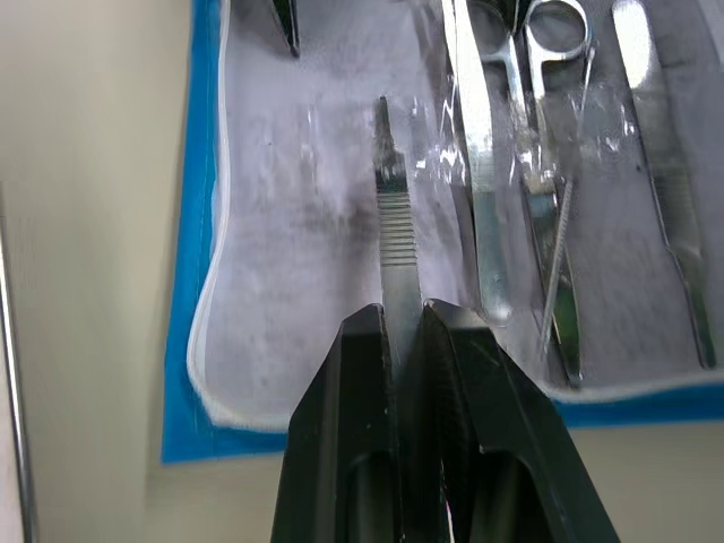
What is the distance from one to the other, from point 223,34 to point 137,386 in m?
0.116

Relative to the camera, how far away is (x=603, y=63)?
0.145m

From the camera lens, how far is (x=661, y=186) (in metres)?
0.133

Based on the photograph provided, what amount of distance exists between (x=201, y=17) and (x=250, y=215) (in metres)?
0.077

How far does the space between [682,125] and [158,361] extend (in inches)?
6.91

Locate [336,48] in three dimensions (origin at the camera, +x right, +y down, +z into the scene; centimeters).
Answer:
(-0.9, -7.4, 14.6)

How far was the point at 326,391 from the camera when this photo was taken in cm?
6.8

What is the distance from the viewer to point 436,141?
0.446 feet

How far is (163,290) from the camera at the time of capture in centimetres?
13.3

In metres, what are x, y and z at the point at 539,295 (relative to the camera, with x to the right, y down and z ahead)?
(0.050, 0.006, 0.128)

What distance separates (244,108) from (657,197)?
131 mm

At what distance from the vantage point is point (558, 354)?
12.4cm

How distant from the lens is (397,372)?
8.6 cm

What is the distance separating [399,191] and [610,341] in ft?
0.242

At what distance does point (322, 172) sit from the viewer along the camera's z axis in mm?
138

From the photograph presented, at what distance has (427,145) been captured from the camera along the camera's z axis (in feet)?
0.444

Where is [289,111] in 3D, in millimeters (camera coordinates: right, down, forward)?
(-24, -52, 142)

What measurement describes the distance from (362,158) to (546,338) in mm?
76
